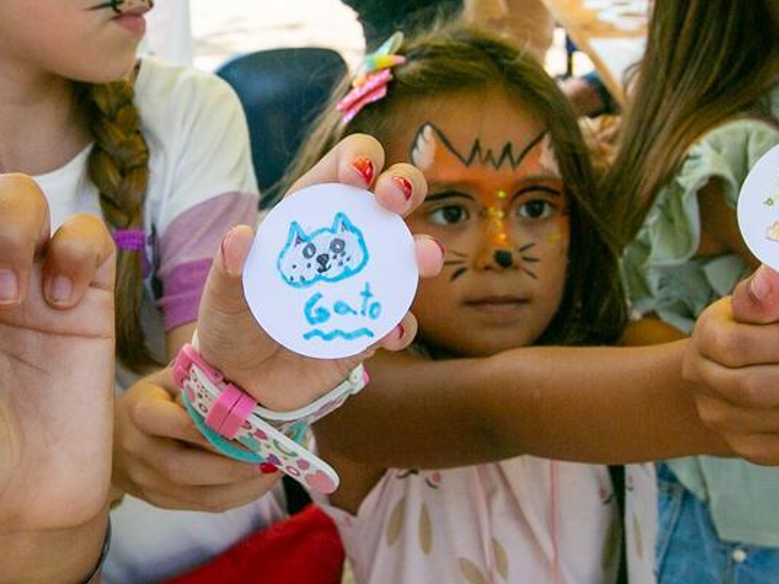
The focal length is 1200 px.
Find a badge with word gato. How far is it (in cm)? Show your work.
Position in the image: (330, 272)
Edge pixels: (282, 345), (375, 201)
Span in pixels = sqrt((375 - 282)**2 + (345 - 201)**2) = 171 px
True span ~ 6.0 cm
Depth = focal length * true span / span in pixels = 1200 * 6.0 / 171 = 42.1 cm
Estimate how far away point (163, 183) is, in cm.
67.5
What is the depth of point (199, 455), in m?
0.482
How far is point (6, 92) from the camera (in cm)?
68.1
